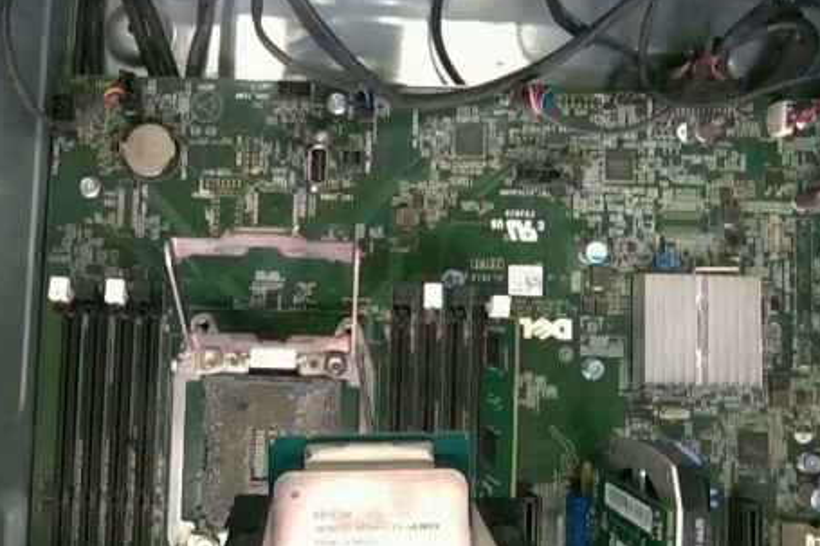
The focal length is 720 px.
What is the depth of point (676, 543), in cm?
19.8
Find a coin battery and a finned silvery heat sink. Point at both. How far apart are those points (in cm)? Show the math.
Coin battery: at (146, 150), depth ≈ 27.2 cm
Finned silvery heat sink: at (700, 328), depth ≈ 26.0 cm
Difference in the image plane ≈ 21.5 cm
Depth difference = 27.2 − 26.0 = 1.2 cm
Total distance = √(difference in the image plane² + depth difference²) = √(21.5² + 1.2²) = 21.5 cm
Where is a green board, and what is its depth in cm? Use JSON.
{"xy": [588, 191], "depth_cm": 27.5}
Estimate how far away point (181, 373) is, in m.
0.269
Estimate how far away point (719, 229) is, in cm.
27.3
